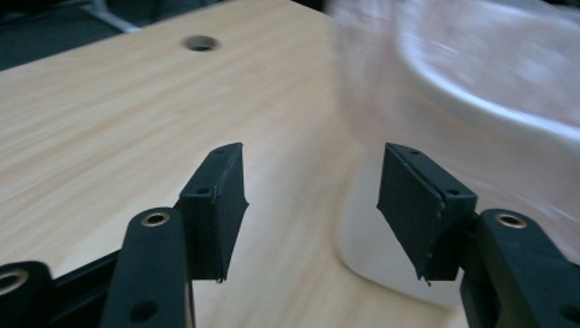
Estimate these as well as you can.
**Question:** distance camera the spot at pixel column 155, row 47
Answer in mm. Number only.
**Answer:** 392

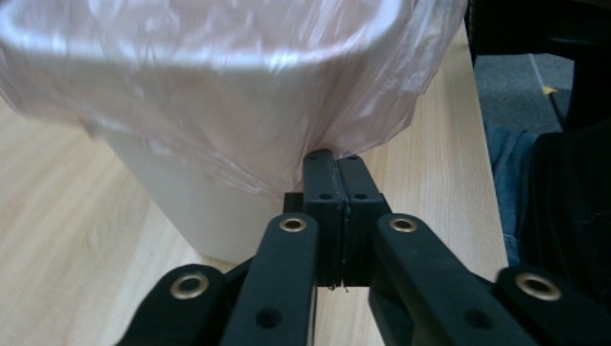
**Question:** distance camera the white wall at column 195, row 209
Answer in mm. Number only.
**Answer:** 160

